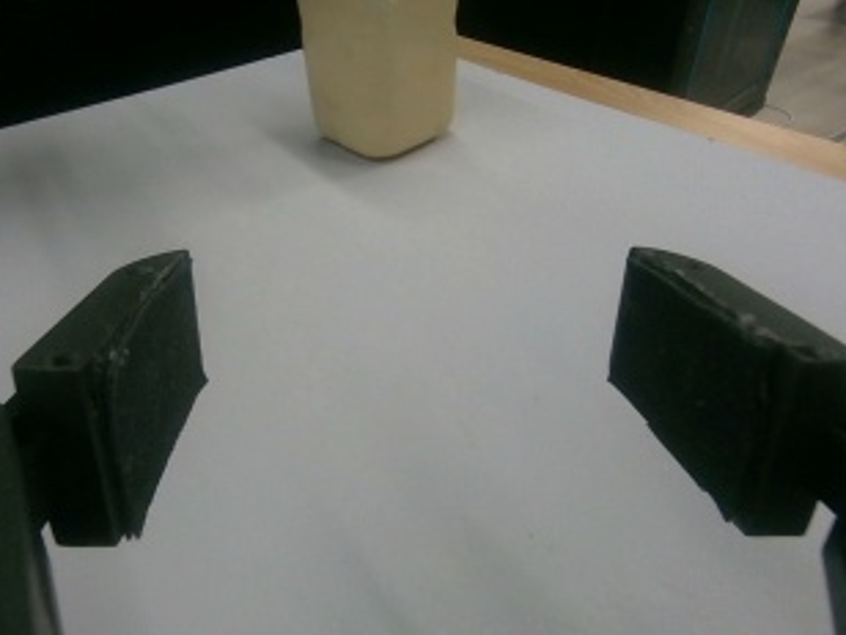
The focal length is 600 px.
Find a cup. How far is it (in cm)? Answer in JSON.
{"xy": [380, 39], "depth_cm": 35.5}
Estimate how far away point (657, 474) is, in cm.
20.4
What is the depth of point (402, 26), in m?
0.355
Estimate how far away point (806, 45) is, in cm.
255.3
